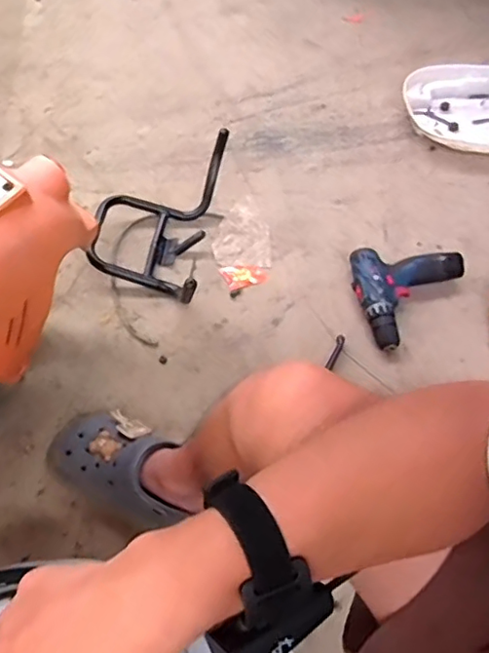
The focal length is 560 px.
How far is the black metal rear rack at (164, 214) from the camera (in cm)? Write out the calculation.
Endpoints: (222, 127), (183, 303)
Actual span ≈ 31.7 cm
Span in the image = sqrt((222 - 183)^2 + (303 - 127)^2) = 180 px
Depth = focal length * actual span / span in the image = 560 * 31.7 / 180 = 98.6 cm
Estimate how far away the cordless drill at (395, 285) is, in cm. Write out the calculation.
Endpoints: (350, 269), (464, 269)
Actual span ≈ 19.6 cm
Span in the image = 464 - 350 = 114 px
Depth = focal length * actual span / span in the image = 560 * 19.6 / 114 = 96.3 cm
